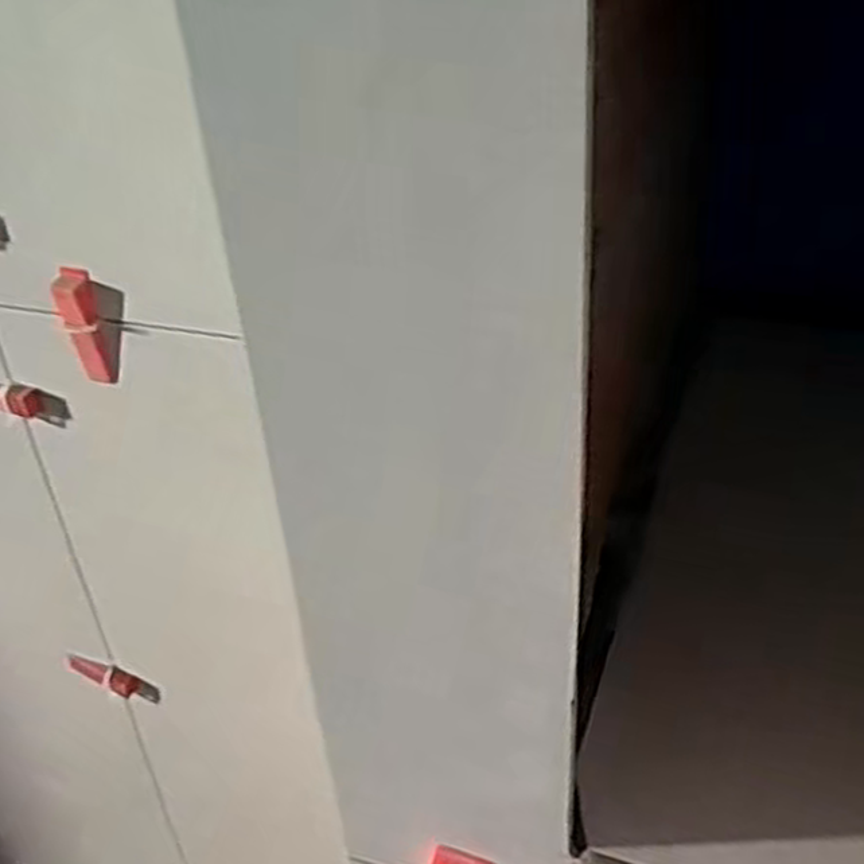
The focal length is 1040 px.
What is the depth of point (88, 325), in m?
0.692
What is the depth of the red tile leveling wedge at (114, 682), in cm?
94.6
